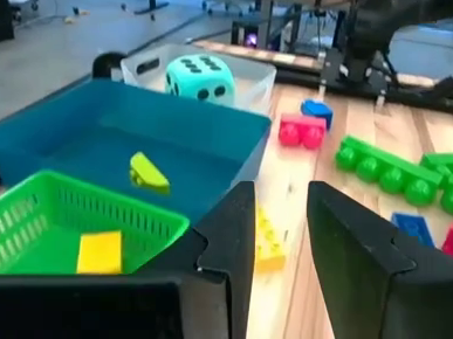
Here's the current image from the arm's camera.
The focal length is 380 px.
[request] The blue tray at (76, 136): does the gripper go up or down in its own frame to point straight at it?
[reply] down
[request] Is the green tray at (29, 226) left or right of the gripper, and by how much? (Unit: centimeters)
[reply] 20.6 left
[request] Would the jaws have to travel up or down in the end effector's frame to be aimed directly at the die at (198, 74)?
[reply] down
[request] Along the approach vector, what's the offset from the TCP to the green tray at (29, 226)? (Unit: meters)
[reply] 0.185
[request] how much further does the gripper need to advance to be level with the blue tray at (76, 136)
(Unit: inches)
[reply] 14.2
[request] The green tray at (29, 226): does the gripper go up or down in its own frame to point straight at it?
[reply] down
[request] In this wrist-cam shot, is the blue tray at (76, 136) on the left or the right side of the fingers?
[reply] left
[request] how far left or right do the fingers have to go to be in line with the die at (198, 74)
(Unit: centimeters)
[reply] 8.3 left
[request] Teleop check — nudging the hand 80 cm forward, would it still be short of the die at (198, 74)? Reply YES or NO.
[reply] NO
